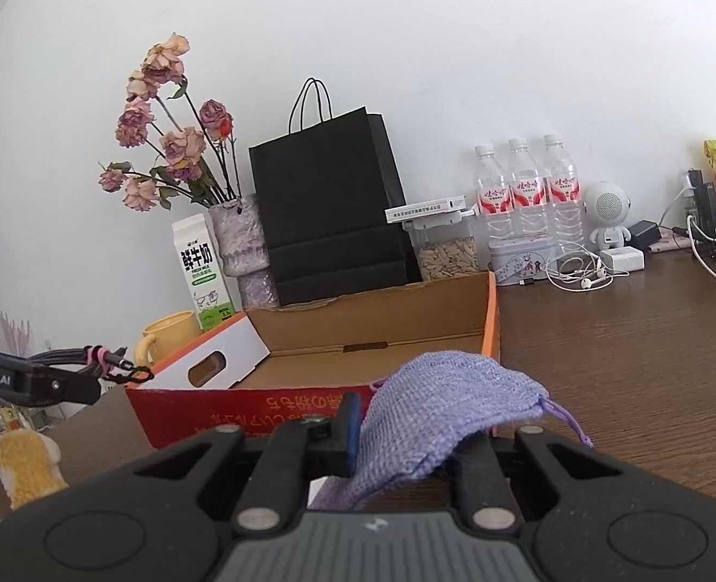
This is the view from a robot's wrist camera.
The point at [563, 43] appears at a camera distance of 0.56 m.
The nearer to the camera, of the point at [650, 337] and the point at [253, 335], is the point at [650, 337].
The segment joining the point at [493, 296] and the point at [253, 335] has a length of 0.33 m.
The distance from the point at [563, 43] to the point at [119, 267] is 1.26 m.
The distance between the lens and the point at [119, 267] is 1.06 m.
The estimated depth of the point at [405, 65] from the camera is 0.67 m.
